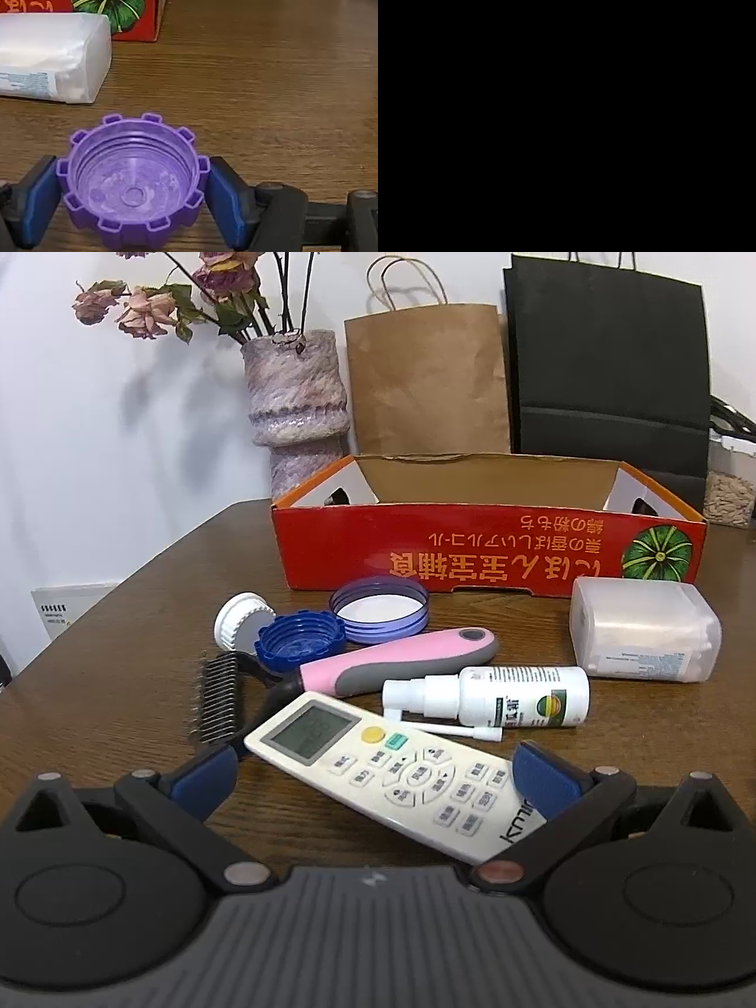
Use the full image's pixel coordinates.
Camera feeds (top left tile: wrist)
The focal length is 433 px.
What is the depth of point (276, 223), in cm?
7.9
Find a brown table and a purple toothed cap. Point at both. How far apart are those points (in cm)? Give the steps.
Brown table: at (336, 110), depth ≈ 26.3 cm
Purple toothed cap: at (131, 182), depth ≈ 14.3 cm
Difference in the image plane ≈ 13.5 cm
Depth difference = 26.3 − 14.3 = 12.0 cm
Distance = √(difference in the image plane² + depth difference²) = √(13.5² + 12.0²) = 18.1 cm
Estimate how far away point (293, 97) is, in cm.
27.8
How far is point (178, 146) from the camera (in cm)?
14.5
